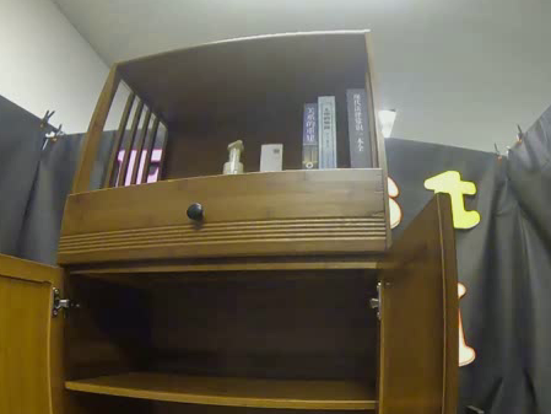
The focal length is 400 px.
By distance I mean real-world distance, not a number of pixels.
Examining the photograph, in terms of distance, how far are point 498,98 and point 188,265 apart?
190.0 cm

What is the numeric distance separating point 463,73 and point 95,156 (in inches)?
67.36

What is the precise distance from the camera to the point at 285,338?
846mm

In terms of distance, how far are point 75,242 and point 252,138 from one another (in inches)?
22.40

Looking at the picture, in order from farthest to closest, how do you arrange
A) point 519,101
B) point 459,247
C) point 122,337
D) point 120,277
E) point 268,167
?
point 519,101 > point 459,247 > point 268,167 > point 122,337 > point 120,277

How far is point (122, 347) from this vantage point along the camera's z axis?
2.532 feet

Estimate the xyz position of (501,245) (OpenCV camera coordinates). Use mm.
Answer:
(819, 115, 1270)

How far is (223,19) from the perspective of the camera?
182.0cm

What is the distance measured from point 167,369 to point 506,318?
1.10 metres

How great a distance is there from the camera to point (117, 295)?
80.1 cm

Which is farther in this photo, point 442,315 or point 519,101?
point 519,101

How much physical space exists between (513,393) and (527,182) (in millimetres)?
851

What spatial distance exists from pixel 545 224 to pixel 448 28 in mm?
1183

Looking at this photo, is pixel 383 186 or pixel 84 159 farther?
pixel 84 159

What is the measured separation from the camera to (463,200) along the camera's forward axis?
4.537ft

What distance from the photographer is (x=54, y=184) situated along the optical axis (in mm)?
1357

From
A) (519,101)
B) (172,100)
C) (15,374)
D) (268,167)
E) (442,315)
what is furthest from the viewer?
(519,101)

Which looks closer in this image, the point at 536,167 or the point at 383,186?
the point at 383,186

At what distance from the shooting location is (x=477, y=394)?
1037mm

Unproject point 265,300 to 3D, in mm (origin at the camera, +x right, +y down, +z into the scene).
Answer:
(-24, 243, 887)

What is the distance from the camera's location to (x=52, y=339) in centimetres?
58.5

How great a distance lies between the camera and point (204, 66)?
0.93 metres

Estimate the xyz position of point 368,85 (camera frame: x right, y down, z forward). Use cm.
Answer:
(17.7, -28.9, 75.5)
